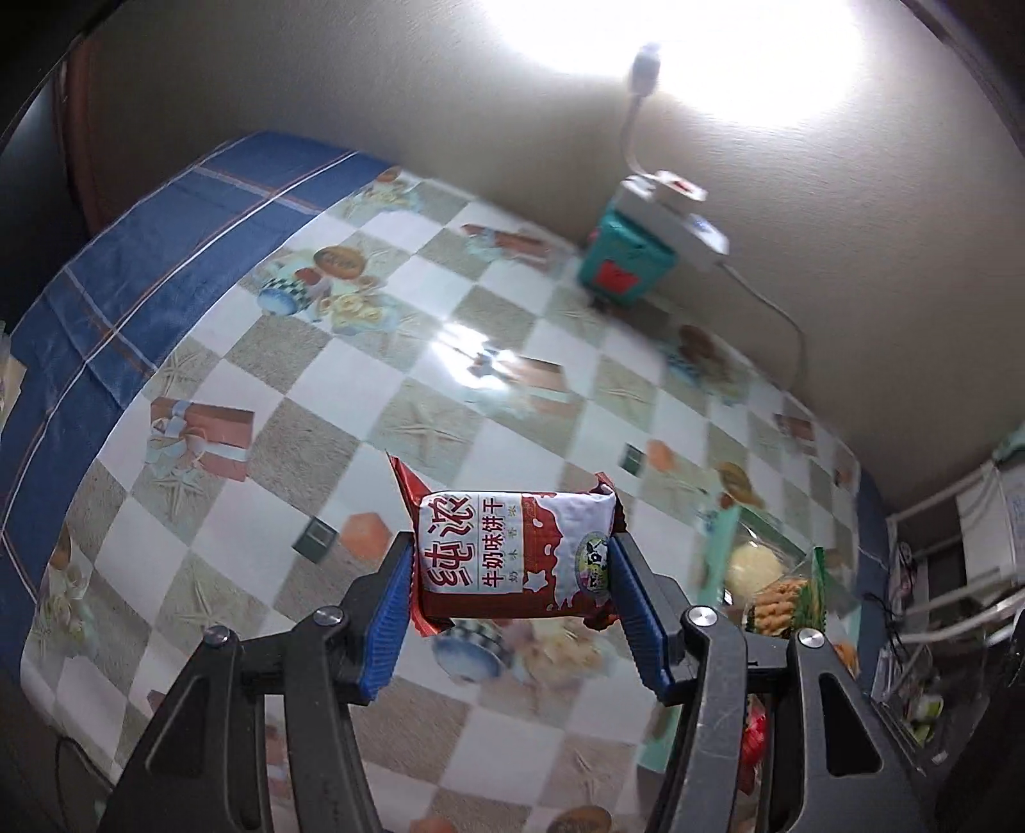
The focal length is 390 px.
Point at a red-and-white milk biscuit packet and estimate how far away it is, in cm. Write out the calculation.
Location: (492, 553)
Opposite edges: (416, 546), (607, 536)
Apparent span = sqrt((607 - 416)**2 + (546 - 536)**2) = 191 px
True span ~ 5.3 cm
Distance = focal length * true span / apparent span = 390 * 5.3 / 191 = 10.8 cm
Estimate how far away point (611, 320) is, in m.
0.376
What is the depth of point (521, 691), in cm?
20.7
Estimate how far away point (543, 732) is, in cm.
19.8
